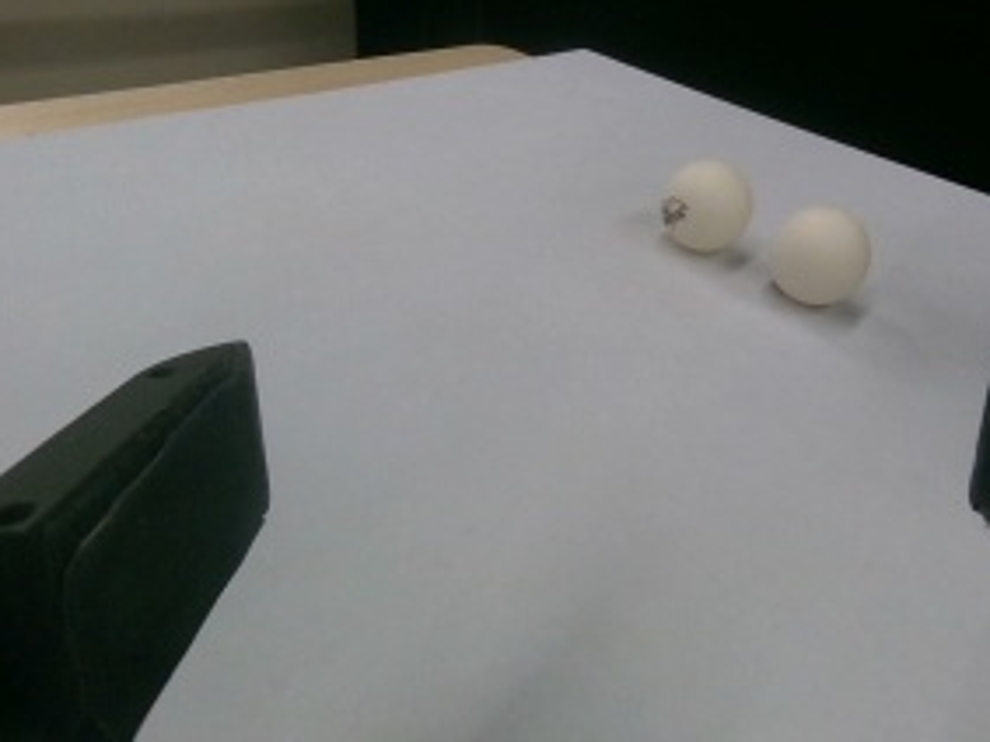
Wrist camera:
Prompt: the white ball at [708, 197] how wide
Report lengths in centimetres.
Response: about 3.7 centimetres

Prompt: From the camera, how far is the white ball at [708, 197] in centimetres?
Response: about 32.0 centimetres

